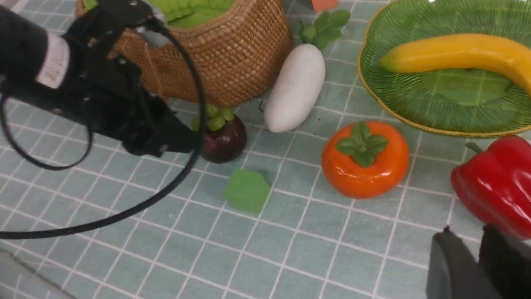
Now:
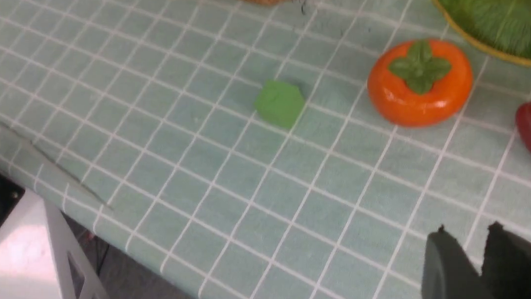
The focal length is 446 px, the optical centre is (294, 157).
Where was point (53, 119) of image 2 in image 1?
[34, 230]
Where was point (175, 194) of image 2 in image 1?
[154, 289]
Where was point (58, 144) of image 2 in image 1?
[39, 254]
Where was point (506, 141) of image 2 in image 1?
[448, 204]
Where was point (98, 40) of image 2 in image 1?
[76, 153]
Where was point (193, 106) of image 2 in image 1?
[167, 203]
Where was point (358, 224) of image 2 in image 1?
[330, 297]
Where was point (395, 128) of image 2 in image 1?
[352, 202]
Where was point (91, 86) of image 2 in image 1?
[69, 196]
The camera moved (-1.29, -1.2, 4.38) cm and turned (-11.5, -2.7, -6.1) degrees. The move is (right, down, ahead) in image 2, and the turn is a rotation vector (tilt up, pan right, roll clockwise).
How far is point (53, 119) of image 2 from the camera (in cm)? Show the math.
Match in image 1: (34, 230)
Lens distortion: small
Without the rotation = (34, 230) rotated by (11.5, 2.7, 6.1) degrees = (62, 113)
Parallax in x = 62 − 53 = 9 px, too small to triangulate
Estimated depth ≈ 54.3 cm
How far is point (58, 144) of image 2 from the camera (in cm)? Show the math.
Match in image 1: (39, 254)
Lens distortion: small
Without the rotation = (39, 254) rotated by (11.5, 2.7, 6.1) degrees = (66, 137)
Parallax in x = 66 − 58 = 8 px, too small to triangulate
Estimated depth ≈ 52.6 cm
